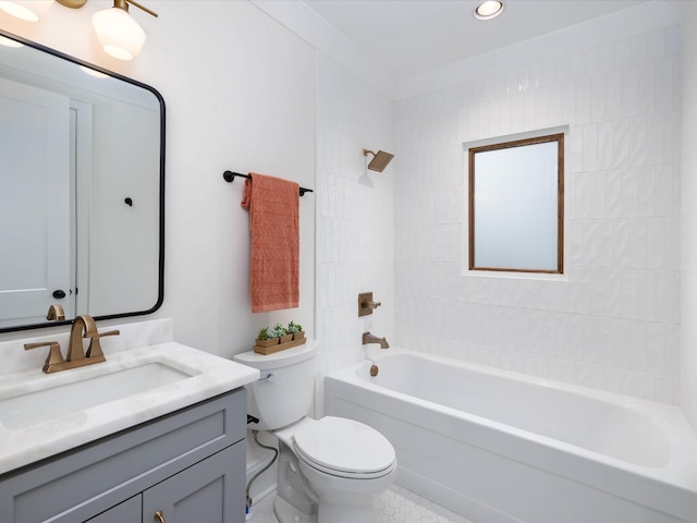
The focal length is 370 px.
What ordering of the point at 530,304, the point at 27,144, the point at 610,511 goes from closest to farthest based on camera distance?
the point at 27,144 < the point at 610,511 < the point at 530,304

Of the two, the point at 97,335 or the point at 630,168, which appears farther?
the point at 630,168

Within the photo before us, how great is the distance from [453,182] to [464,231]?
36 cm

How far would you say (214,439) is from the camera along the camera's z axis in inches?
41.0

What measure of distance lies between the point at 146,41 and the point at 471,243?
218 centimetres

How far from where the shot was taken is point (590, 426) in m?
2.03

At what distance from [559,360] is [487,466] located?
909mm

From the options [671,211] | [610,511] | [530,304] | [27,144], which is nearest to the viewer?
[27,144]

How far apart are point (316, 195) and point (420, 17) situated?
117cm

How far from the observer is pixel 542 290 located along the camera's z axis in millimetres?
2293

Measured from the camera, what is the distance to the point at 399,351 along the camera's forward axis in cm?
282

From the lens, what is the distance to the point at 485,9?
2.01m

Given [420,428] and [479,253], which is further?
[479,253]

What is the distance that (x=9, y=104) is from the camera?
1084 mm

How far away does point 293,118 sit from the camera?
2.08m

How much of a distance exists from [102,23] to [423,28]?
1.72 m

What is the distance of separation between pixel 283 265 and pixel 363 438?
884mm

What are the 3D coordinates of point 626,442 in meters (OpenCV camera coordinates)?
(1.41, 0.92, 1.85)

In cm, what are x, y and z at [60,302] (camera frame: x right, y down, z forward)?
(-95, 13, 120)

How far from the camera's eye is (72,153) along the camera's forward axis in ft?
3.99

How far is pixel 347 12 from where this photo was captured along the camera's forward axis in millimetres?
2066

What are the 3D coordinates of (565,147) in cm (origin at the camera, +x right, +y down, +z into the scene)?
(132, -69, 222)
